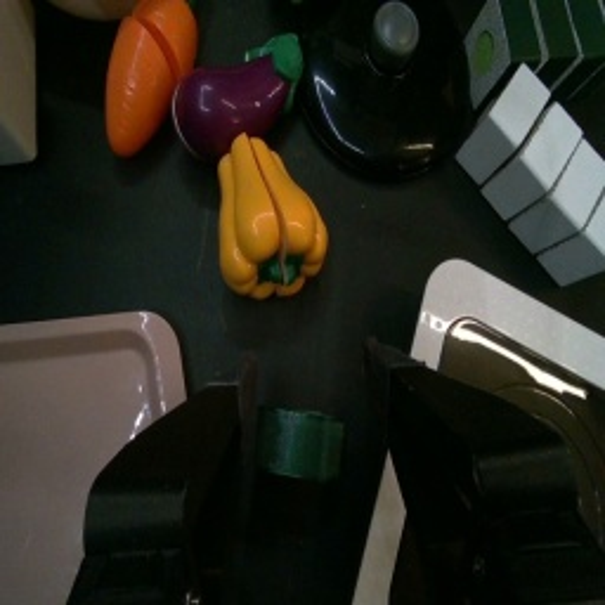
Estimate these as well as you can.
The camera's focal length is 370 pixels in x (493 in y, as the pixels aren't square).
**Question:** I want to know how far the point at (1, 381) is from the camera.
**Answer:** 7.0 inches

